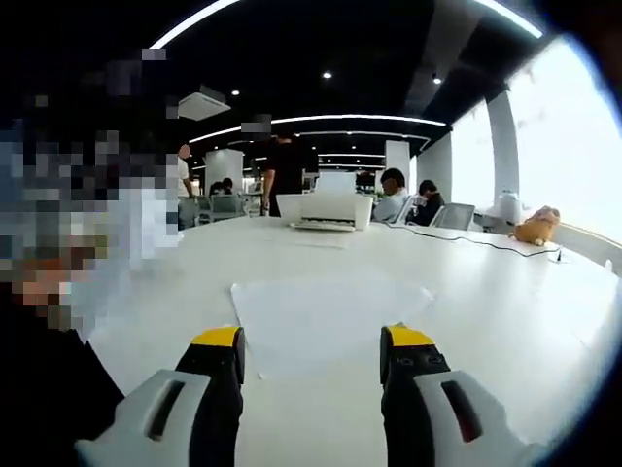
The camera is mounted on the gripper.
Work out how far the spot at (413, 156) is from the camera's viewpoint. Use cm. 572.7 centimetres
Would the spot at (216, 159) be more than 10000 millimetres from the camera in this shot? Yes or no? no
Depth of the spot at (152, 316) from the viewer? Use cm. 20.8 centimetres
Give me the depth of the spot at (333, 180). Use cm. 113.8 centimetres
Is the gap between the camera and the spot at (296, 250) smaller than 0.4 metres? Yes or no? no
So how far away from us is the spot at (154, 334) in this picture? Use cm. 17.6 centimetres
